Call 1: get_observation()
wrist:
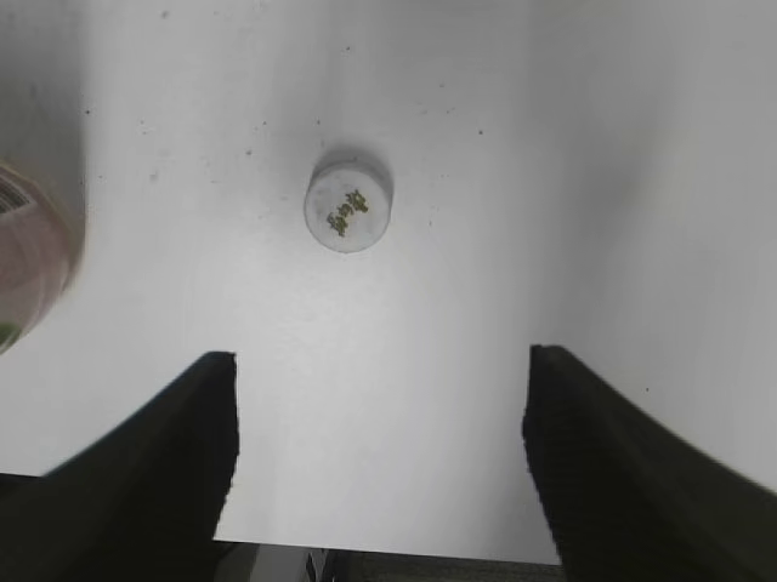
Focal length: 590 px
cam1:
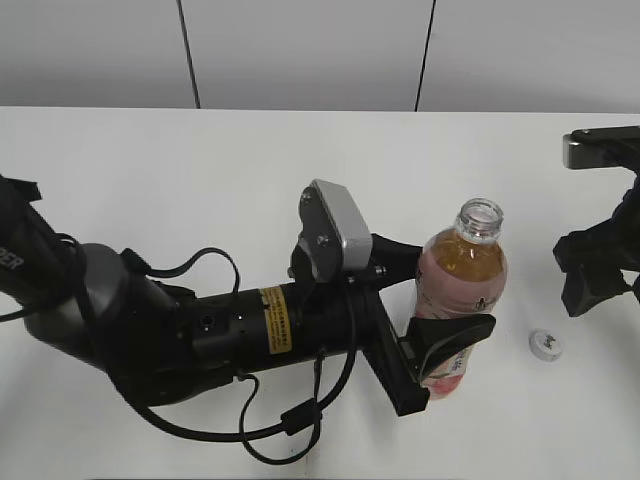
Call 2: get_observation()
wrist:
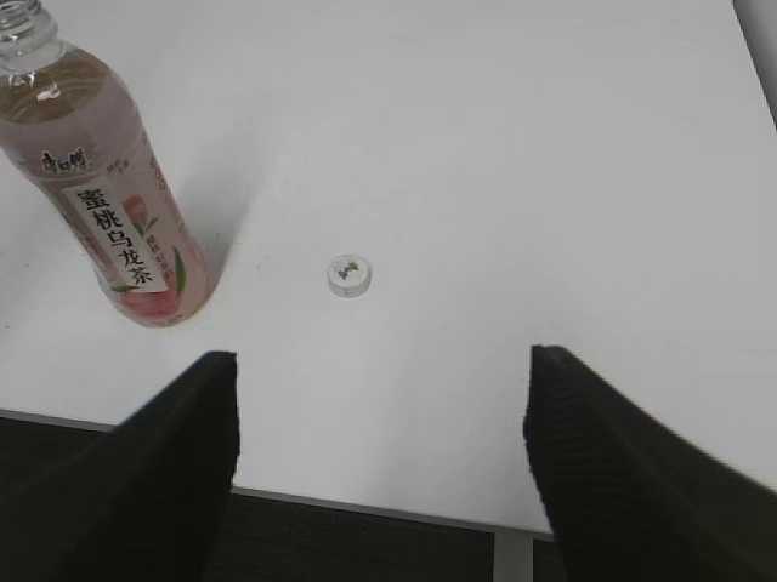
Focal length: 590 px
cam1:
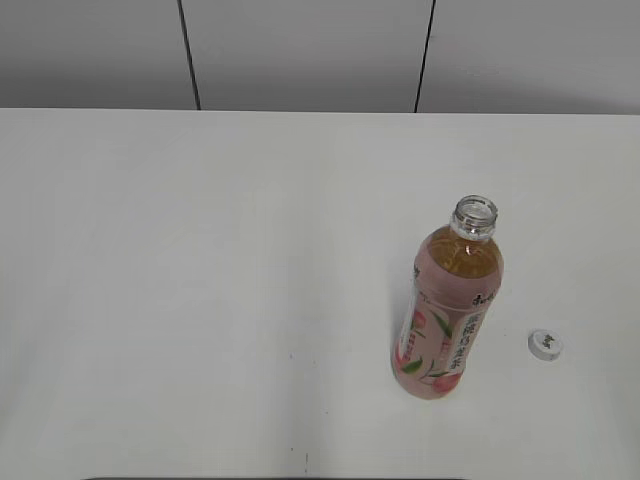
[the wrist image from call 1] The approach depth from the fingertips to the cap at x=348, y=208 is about 8 centimetres.
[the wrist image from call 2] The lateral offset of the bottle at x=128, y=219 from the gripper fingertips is 13 centimetres to the left.
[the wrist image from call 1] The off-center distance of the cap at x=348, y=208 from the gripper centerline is 1 centimetre to the left.
